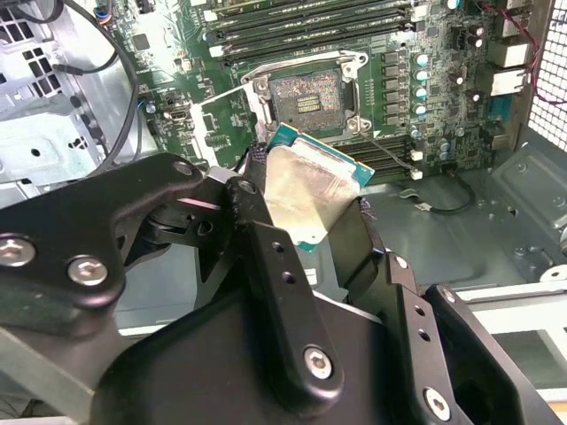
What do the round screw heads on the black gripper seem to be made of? Shiny metal
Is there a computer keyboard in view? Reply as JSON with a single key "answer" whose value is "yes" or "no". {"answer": "no"}
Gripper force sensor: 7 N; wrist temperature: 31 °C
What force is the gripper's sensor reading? 7 N
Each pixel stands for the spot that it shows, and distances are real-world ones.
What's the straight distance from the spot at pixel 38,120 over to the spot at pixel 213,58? 132 millimeters.
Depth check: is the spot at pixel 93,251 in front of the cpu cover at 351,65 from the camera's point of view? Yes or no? Yes.
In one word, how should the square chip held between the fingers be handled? Gently
